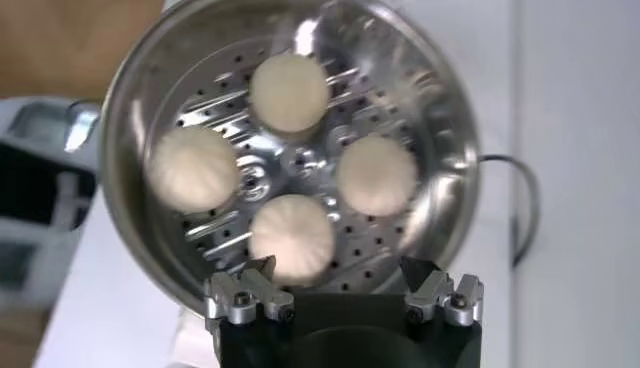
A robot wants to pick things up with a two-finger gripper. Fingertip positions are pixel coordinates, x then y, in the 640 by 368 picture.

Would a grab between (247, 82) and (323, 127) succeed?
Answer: Yes

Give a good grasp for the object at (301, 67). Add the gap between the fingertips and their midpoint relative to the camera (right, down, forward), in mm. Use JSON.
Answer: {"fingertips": [[243, 91], [334, 105]], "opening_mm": 90, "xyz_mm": [-34, -85, 322]}

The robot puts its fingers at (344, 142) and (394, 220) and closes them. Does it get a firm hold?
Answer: Yes

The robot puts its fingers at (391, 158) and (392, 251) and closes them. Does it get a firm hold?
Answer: No

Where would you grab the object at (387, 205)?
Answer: [[349, 139], [392, 221]]

